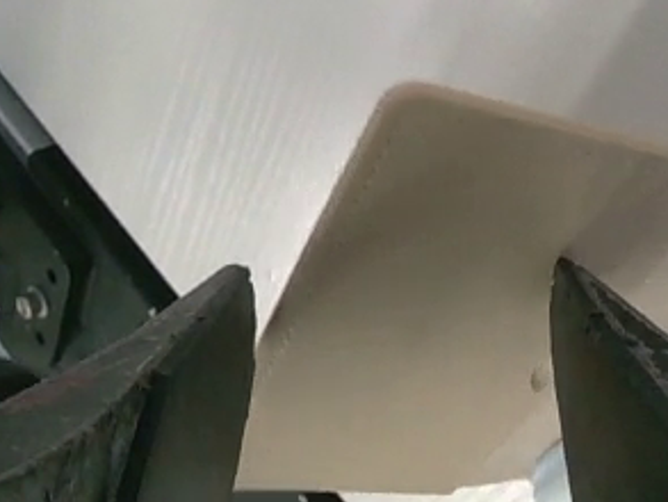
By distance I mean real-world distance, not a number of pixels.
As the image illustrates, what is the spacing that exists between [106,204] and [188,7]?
97mm

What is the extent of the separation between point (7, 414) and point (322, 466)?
0.098 meters

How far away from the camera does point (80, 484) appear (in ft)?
0.243

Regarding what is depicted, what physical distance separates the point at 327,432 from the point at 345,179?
0.064 meters

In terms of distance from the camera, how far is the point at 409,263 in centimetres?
13.7

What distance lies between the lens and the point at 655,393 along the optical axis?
0.299 ft

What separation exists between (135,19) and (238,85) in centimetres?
4.8

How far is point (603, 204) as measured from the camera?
0.135 metres

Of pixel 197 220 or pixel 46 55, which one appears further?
pixel 46 55

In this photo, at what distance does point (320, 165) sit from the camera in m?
0.232

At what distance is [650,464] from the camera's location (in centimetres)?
8.8

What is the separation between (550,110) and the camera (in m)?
0.175

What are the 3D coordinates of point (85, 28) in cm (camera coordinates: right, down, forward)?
(-8.0, -7.2, 29.2)

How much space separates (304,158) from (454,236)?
0.355ft

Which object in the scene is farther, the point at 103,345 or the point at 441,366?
the point at 103,345

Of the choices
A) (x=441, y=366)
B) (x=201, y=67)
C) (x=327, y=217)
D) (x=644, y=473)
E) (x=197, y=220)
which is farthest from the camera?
(x=197, y=220)

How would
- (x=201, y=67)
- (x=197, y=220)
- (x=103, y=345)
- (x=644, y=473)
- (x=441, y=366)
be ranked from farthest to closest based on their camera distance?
(x=103, y=345), (x=197, y=220), (x=201, y=67), (x=441, y=366), (x=644, y=473)

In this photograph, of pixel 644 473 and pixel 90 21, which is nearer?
pixel 644 473

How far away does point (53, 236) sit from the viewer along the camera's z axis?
1.113 ft

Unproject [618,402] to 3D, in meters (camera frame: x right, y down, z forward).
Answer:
(0.032, 0.017, 0.100)

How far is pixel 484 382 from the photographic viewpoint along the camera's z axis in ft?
0.560

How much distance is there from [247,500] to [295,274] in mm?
203

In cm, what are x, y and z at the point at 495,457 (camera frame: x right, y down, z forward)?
(3.6, 4.5, 19.9)
